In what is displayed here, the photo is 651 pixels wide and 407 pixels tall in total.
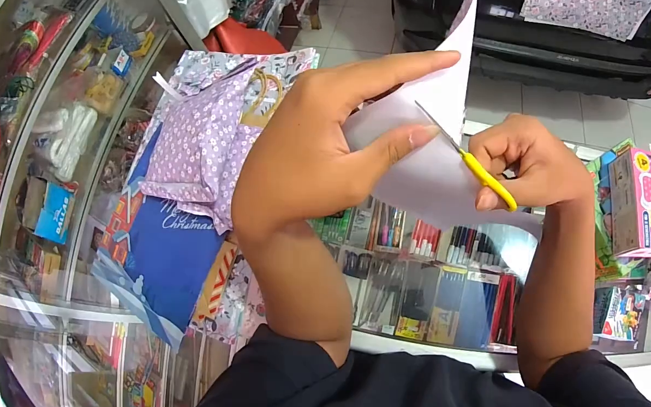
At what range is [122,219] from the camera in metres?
0.548

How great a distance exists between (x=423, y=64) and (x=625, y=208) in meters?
0.334

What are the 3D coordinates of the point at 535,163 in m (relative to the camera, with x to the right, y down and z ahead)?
(0.162, -0.028, 0.223)

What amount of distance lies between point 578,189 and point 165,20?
0.934 metres

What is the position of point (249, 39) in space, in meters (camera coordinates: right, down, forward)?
(-0.278, -0.530, 1.014)

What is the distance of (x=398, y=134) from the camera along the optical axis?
20.1 centimetres

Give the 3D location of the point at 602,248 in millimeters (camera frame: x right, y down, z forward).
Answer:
(347, 75, 322)

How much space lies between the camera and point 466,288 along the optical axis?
0.607m

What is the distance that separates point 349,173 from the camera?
0.192 metres

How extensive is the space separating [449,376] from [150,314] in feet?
1.490

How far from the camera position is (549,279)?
283mm

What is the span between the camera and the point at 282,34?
1.575 meters

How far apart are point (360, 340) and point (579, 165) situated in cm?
35.4

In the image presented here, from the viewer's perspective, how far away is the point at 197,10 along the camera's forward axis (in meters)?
0.791

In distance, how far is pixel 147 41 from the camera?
700 mm

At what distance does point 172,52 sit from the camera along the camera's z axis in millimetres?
975
